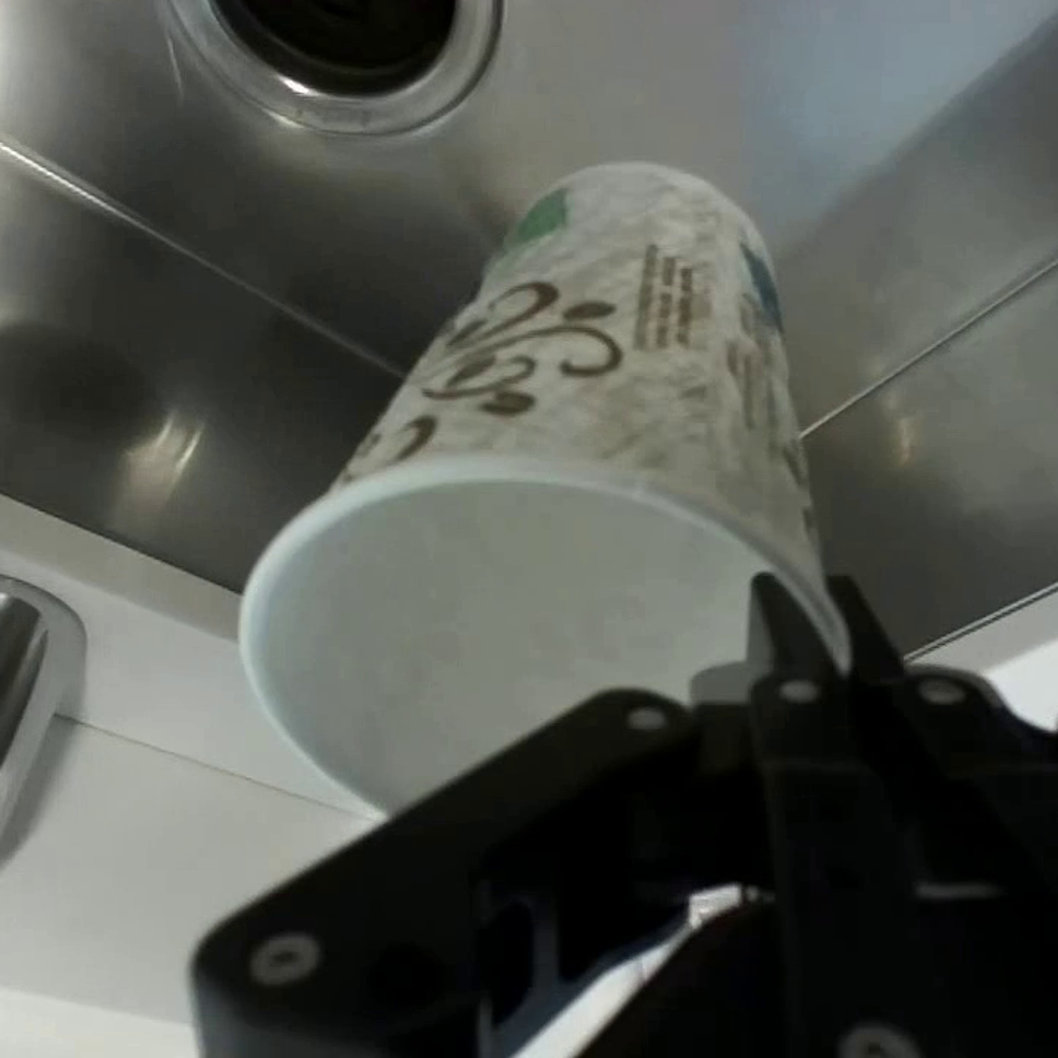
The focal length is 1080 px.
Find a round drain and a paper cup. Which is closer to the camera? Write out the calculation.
Round drain: at (346, 63), depth ≈ 40.9 cm
Paper cup: at (431, 578), depth ≈ 20.2 cm
Depths: 20.2 < 40.9
Answer: paper cup
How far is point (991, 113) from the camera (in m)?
0.40
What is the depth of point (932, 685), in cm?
12.9
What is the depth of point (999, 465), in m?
0.43
